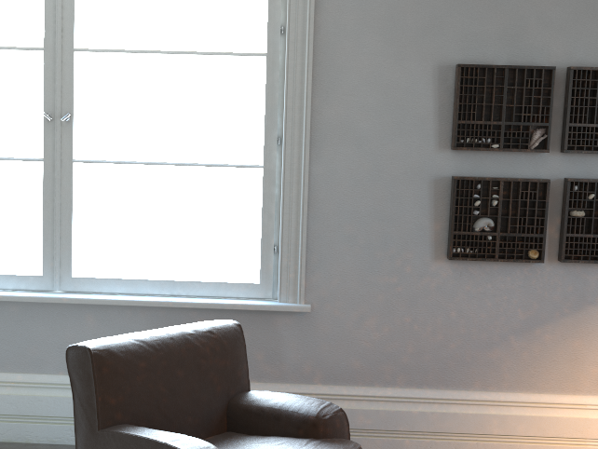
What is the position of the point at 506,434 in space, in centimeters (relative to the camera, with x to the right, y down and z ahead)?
(104, 106, 421)

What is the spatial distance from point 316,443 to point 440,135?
5.80 feet

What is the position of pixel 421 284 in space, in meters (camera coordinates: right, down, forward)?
(0.62, 0.30, 4.19)

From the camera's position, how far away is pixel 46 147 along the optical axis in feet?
13.7

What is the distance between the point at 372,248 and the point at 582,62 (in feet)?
4.48

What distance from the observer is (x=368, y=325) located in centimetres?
420

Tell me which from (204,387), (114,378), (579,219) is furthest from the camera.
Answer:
(579,219)

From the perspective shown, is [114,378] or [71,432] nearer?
[114,378]

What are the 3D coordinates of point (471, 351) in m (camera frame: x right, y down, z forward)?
(0.87, 0.64, 4.22)

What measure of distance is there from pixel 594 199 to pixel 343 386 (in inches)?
60.7

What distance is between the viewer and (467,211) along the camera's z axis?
411 cm

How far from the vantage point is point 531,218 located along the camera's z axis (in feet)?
13.6

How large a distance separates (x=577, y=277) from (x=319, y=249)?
51.0 inches

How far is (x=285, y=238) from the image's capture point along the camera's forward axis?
13.6 feet

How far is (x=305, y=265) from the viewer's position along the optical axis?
4.18 meters

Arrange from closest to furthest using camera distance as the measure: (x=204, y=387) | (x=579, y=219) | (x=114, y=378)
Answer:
(x=114, y=378) < (x=204, y=387) < (x=579, y=219)

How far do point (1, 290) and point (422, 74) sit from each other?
2.41 m

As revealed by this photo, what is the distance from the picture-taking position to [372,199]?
415cm

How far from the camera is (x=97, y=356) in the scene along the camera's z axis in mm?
2984

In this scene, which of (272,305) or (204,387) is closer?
(204,387)

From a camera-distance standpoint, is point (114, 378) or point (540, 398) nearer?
point (114, 378)

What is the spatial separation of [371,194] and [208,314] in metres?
1.03

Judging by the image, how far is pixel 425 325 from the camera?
4.21 meters
